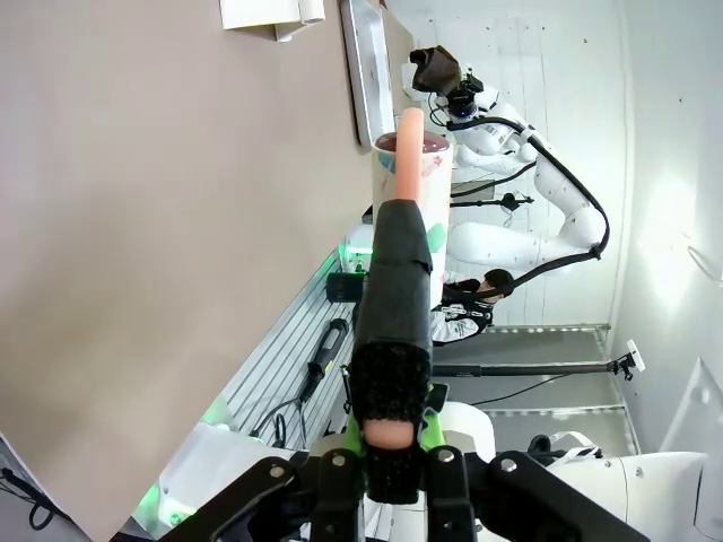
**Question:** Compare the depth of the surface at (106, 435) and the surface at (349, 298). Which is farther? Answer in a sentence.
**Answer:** The surface at (349, 298) is the more distant one.

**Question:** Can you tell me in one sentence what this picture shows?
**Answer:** A black gripper holds a patterned mug by its pink handle beside a brown tabletop, with a white robot arm and a person in the background.

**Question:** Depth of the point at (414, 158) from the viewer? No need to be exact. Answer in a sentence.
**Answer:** It's roughly 16 centimetres from the lens.

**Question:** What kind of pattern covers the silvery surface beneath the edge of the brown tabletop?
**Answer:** Stripes

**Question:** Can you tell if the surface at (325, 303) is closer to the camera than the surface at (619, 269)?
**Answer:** Yes.

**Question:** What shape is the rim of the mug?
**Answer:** Round

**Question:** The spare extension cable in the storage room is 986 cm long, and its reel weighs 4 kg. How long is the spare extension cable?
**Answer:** 986 cm

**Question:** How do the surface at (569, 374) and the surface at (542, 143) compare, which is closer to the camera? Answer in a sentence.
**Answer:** It's the surface at (542, 143).

